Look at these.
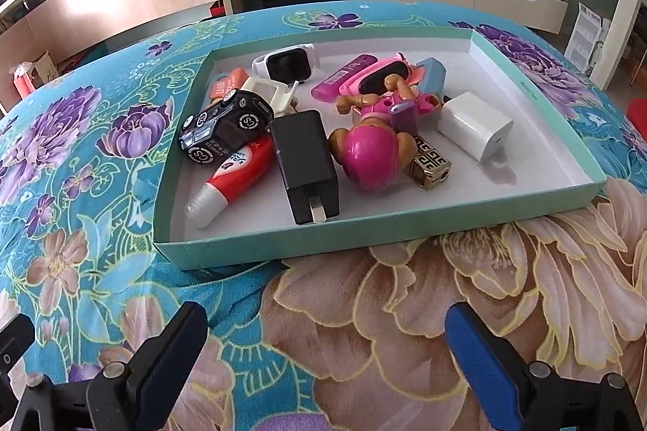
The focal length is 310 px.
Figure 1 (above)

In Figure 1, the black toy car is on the left.
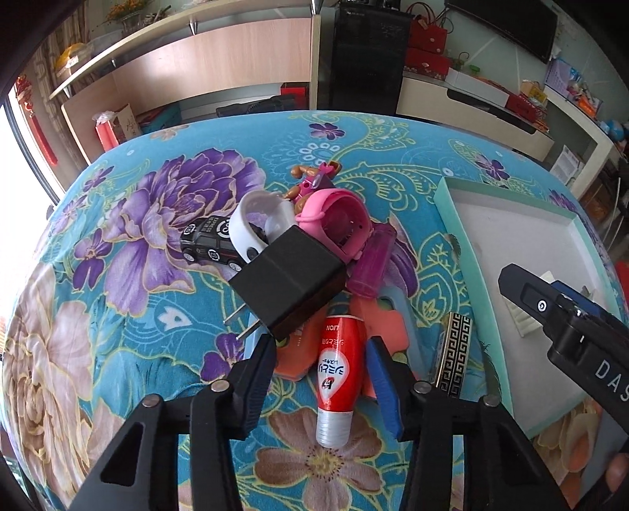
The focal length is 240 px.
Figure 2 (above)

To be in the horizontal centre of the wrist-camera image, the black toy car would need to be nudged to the right.
